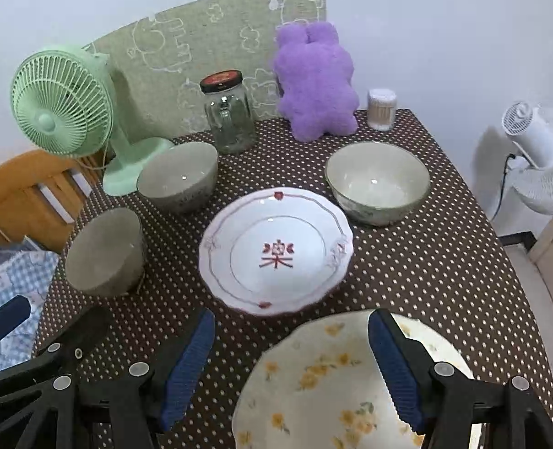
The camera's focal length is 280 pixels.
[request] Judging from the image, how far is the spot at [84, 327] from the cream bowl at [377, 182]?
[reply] 0.357 m
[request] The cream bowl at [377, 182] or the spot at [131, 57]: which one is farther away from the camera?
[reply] The spot at [131, 57]
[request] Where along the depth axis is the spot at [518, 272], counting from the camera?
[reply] 0.951 m
